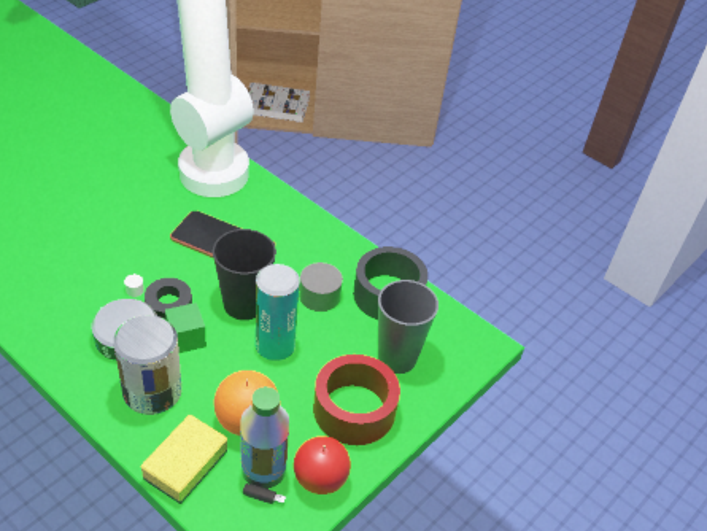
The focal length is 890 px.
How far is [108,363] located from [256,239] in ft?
0.823

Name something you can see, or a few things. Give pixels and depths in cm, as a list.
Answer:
- cup (242, 258): 119.5 cm
- can (148, 364): 100.1 cm

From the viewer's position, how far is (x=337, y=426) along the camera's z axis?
105.3 cm

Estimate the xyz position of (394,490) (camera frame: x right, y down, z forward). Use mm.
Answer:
(83, 450, 1762)

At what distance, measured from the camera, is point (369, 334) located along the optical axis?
1.198m

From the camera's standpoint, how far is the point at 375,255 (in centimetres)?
123.6

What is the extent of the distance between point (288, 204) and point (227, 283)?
0.263 metres

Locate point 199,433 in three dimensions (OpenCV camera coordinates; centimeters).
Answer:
(-18.1, 19.8, 102.9)

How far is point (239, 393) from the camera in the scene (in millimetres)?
1024

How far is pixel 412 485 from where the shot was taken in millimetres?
1773

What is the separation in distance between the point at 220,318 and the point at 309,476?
0.970 ft

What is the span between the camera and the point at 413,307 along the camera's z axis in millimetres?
1142

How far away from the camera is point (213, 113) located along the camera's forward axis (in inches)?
49.70

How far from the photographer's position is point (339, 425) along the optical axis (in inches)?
41.33
